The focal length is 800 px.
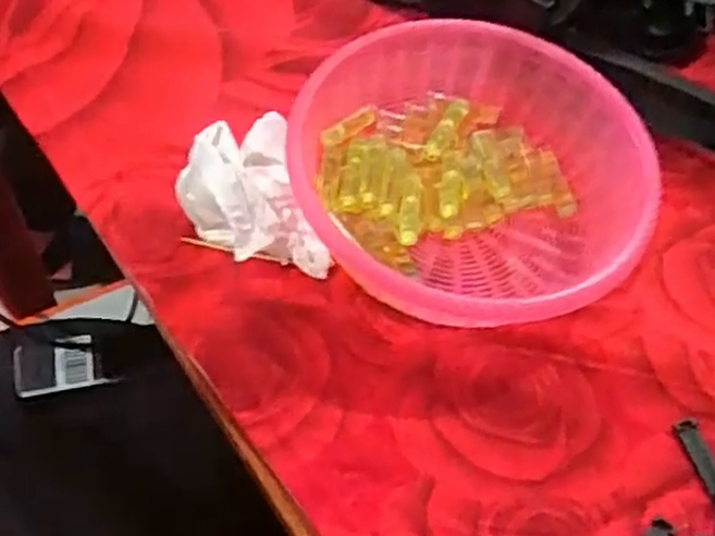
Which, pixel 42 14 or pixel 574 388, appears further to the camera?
pixel 42 14

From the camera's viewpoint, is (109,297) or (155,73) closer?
(155,73)

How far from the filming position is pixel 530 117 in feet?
1.481

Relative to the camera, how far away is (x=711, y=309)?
1.347ft

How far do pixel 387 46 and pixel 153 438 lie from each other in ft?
0.786

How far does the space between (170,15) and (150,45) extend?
25mm

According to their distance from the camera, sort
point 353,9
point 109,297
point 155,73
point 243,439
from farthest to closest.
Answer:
point 109,297
point 353,9
point 155,73
point 243,439

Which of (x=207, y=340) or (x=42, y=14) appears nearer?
(x=207, y=340)

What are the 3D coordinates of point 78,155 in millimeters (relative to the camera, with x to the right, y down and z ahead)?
(-142, -57, 403)

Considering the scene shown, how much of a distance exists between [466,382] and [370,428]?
1.94 inches

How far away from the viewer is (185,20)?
0.465 metres

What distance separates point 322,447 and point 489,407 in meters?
0.078

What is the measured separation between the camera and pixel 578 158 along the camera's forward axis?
1.407 feet

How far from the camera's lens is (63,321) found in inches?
29.07

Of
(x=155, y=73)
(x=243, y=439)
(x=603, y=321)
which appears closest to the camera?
(x=243, y=439)

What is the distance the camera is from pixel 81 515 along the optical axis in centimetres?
38.9

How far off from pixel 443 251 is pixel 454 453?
10.3 centimetres

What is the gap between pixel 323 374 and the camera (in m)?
0.358

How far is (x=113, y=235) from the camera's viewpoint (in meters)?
0.376

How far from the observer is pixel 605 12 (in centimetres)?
47.1

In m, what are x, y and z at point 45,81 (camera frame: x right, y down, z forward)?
(-0.169, -0.101, 0.428)

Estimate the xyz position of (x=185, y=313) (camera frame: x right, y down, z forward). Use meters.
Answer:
(-0.080, 0.021, 0.368)
